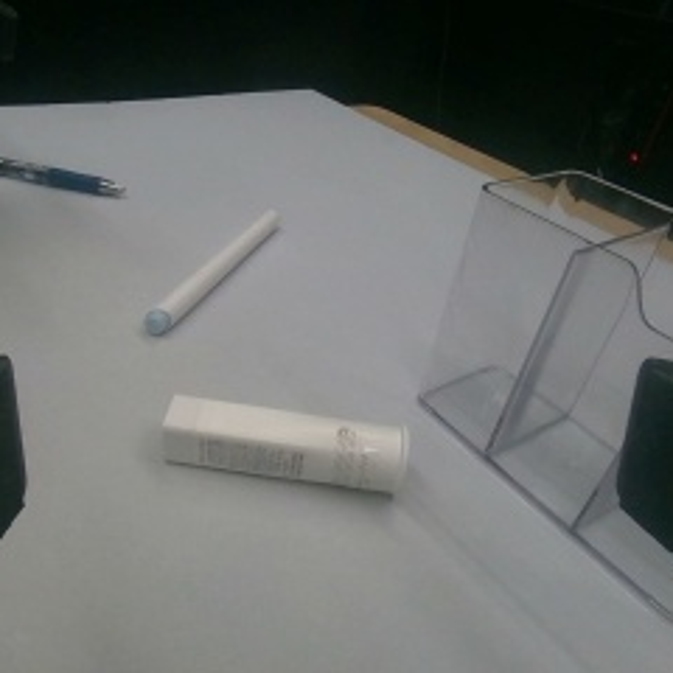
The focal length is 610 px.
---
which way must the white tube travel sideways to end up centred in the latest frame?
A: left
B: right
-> B
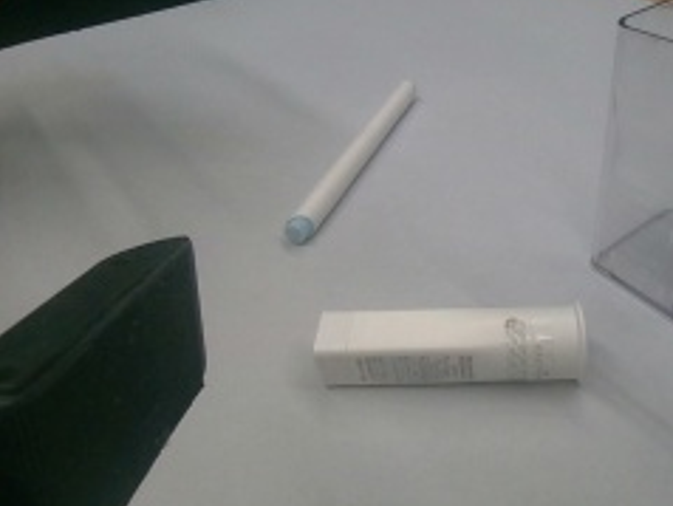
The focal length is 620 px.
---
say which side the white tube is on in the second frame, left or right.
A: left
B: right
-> B
